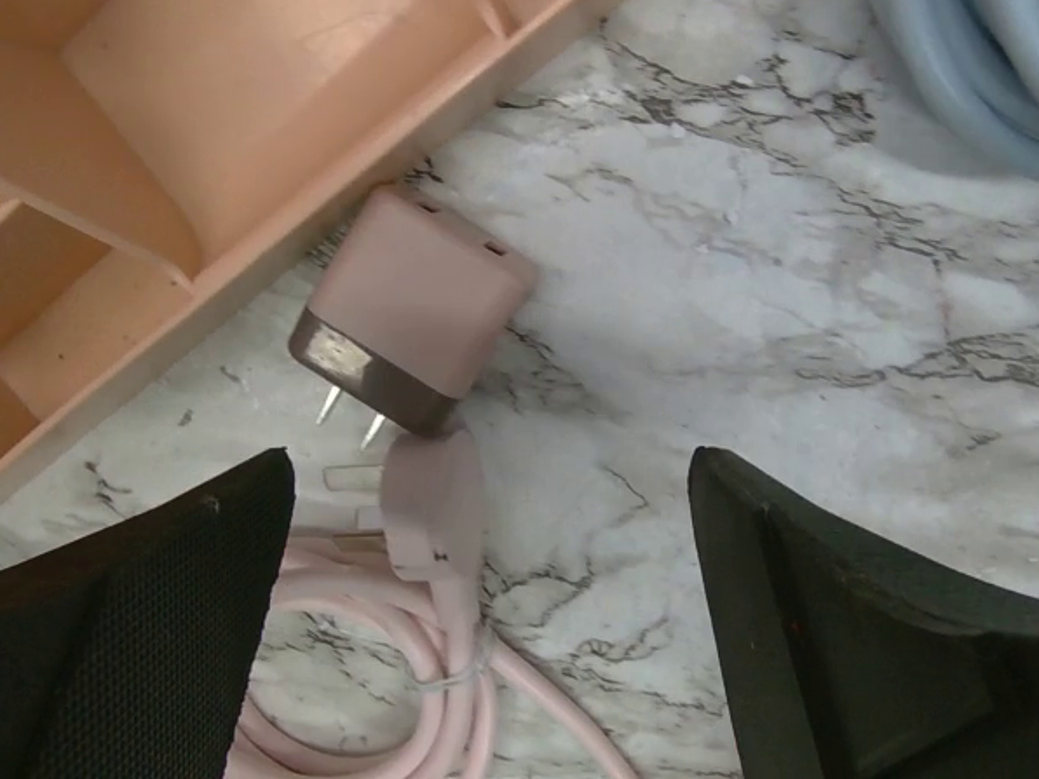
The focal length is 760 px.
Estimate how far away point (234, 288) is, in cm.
16.4
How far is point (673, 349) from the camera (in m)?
0.186
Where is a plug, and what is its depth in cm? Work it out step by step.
Pixel: (421, 291)
Edges: (323, 277), (477, 374)
Span in pixels = √((477 − 323)² + (374 − 277)²) = 182 px
Real span ≈ 3.9 cm
Depth = focal length × real span / span in pixels = 760 × 3.9 / 182 = 16.3 cm
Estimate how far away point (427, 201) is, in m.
0.177
